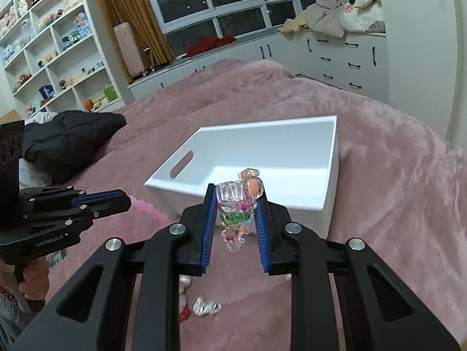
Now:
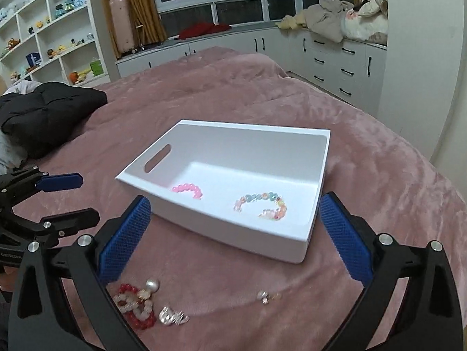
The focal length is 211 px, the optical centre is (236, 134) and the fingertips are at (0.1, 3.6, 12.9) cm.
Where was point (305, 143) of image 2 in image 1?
[315, 131]
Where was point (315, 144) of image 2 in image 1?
[323, 130]
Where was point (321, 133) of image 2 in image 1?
[328, 119]
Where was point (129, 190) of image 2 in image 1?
[158, 194]
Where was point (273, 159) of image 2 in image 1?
[287, 150]
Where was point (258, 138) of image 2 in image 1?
[271, 133]
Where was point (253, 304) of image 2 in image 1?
[283, 285]
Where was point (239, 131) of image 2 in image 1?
[253, 130]
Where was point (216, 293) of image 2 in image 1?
[247, 279]
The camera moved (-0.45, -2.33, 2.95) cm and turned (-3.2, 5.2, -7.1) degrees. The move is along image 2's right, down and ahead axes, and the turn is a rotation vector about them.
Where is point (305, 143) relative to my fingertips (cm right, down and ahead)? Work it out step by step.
Same point in image 1: (315, 131)
Lens distortion: small
Without the rotation = (315, 131) rotated by (3.2, -5.2, 7.1) degrees = (294, 128)
Parallax in y = 128 - 143 = -15 px
Pixels from centre = 128 - 134 = -6 px
Depth = (focal length * move down - pixels from centre * move ahead) / parallax = (211 * (-2.33) - (-6) * 2.95) / (-15) = (-491.63 - (-17.7)) / (-15) = -473.93 / (-15) = 31.6 cm
Right of the camera: about 10.8 cm
Down from the camera: about 1.4 cm
From the fingertips = (right, down, depth) - fingertips = (10.8, 1.4, 31.6) - (0.1, 3.6, 12.9) = (10.7, -2.2, 18.7) cm
Between the fingers? no
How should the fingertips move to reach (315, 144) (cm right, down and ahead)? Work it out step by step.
Same point in image 1: (323, 130)
Lens distortion: small
Without the rotation = (323, 130) rotated by (3.2, -5.2, 7.1) degrees = (302, 128)
Parallax in y = 128 - 144 = -16 px
Pixels from centre = 128 - 134 = -6 px
Depth = (focal length * move down - pixels from centre * move ahead) / parallax = (211 * (-2.33) - (-6) * 2.95) / (-16) = (-491.63 - (-17.7)) / (-16) = -473.93 / (-16) = 29.6 cm
Right of the camera: about 11.7 cm
Down from the camera: about 1.5 cm
From the fingertips = (right, down, depth) - fingertips = (11.7, 1.5, 29.6) - (0.1, 3.6, 12.9) = (11.6, -2.1, 16.7) cm
Between the fingers? no
